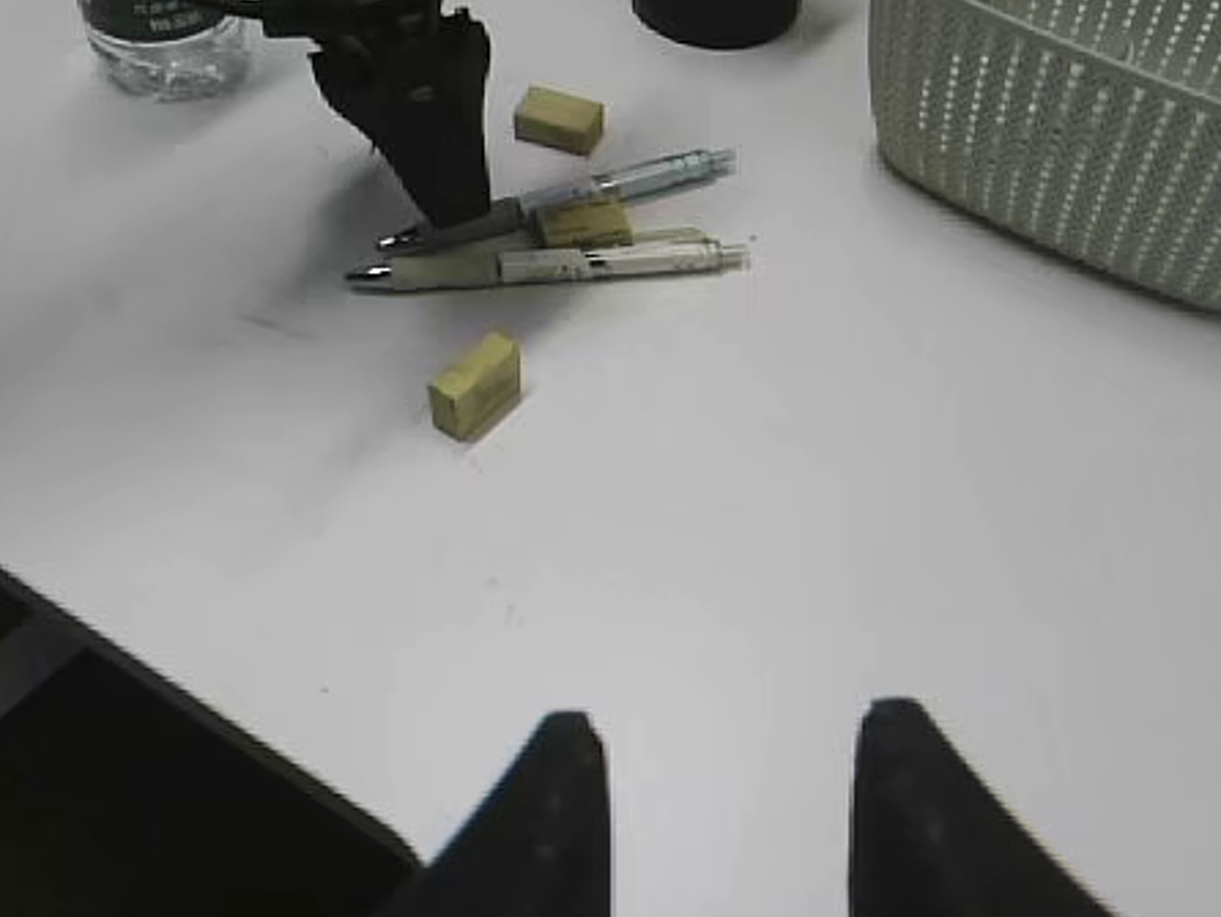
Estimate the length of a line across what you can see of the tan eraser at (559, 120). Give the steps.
Actual span: about 3.5 cm
Edges: (516, 109), (601, 131)
Apparent span = sqrt((601 - 516)^2 + (131 - 109)^2) = 88 px
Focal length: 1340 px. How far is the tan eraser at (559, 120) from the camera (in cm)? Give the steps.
Distance = focal length * actual span / apparent span = 1340 * 3.5 / 88 = 53.3 cm
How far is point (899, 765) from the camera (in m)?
0.10
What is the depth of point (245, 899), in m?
1.06
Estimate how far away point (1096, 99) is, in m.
0.46
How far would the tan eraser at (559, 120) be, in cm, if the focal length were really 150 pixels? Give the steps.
Distance = focal length * actual span / apparent span = 150 * 3.5 / 88 = 6.0 cm
